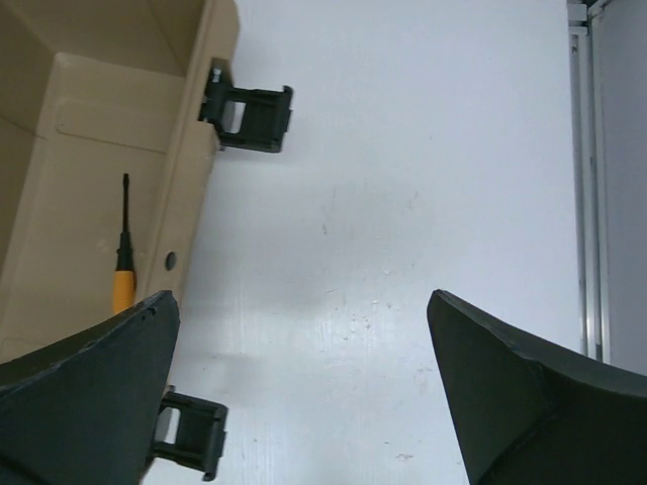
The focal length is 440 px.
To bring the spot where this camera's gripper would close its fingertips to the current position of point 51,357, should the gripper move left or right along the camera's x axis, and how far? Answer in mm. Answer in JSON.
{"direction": "left", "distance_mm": 51}

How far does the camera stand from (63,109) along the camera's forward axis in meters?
0.468

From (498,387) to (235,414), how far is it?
41.4 cm

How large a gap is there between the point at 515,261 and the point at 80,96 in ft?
1.706

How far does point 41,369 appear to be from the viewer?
0.078 m

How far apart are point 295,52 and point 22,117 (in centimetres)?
29.9

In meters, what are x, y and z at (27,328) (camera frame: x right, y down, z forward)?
(-0.311, 0.091, 0.445)

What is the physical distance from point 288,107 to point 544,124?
334mm

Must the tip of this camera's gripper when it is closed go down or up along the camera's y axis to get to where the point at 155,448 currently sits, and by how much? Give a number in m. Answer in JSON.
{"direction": "down", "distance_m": 0.128}

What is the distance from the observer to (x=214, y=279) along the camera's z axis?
1.542 ft

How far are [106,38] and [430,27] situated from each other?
357mm

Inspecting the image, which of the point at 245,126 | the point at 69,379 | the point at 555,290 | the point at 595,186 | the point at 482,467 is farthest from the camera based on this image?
the point at 595,186

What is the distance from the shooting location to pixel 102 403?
92 millimetres

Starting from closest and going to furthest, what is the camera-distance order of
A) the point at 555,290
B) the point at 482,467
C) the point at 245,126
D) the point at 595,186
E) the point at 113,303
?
the point at 482,467 → the point at 245,126 → the point at 113,303 → the point at 555,290 → the point at 595,186

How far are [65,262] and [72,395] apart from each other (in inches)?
17.19

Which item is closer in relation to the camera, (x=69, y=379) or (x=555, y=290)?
(x=69, y=379)

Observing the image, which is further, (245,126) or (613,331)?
(613,331)

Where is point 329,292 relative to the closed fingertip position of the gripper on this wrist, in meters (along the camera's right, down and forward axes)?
(0.012, 0.036, 0.329)

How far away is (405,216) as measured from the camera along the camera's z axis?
0.492 meters

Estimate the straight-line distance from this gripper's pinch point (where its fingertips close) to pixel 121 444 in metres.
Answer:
0.071

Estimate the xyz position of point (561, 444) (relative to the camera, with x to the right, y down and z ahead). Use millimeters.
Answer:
(40, 34, 73)

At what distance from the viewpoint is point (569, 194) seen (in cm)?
50.8

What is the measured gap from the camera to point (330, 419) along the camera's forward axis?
465 mm

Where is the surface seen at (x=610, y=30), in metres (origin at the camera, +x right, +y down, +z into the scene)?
(0.353, -0.260, 0.541)

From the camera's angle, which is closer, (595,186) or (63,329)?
(63,329)

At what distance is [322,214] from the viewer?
485mm

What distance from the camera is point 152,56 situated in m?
0.439
